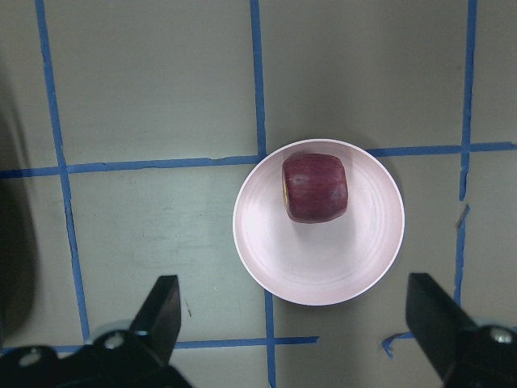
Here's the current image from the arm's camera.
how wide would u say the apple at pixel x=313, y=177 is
Roughly 6.5cm.
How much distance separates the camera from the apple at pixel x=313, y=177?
Roughly 38.4cm.
